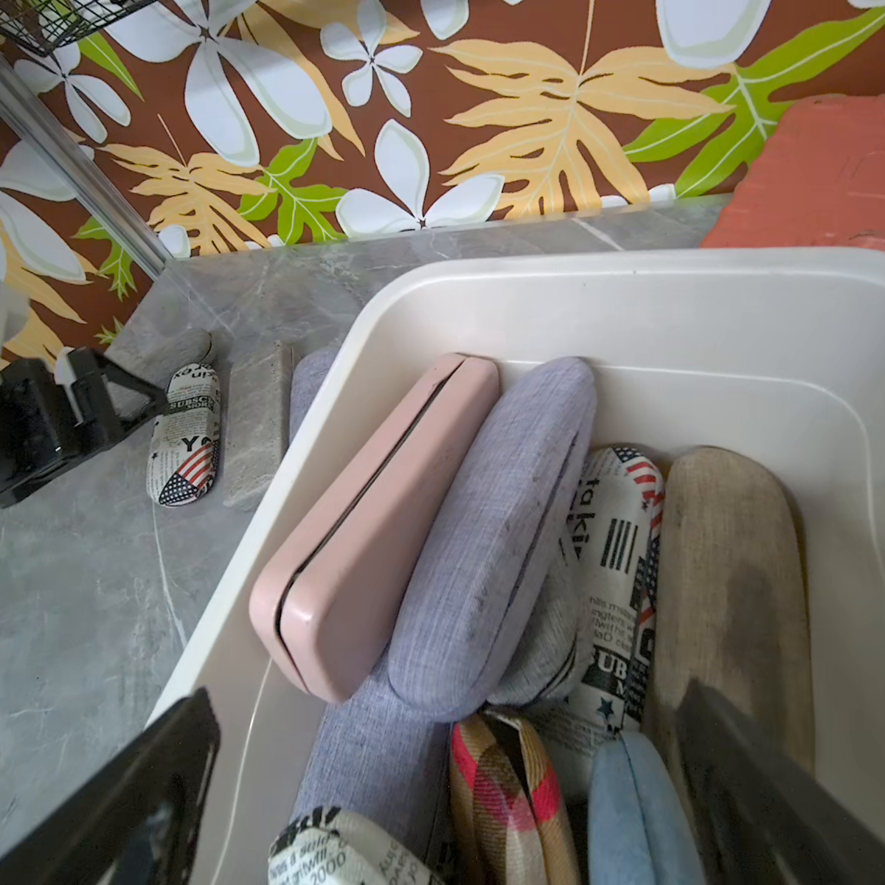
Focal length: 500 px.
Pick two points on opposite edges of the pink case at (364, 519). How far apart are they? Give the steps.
Physical size ≈ 15.5 cm
Edges: (290, 680), (439, 358)
Size in pixels = √((439 - 290)² + (680 - 358)²) = 355 px
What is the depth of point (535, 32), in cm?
41.5
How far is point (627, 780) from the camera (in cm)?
15.9
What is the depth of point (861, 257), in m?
0.17
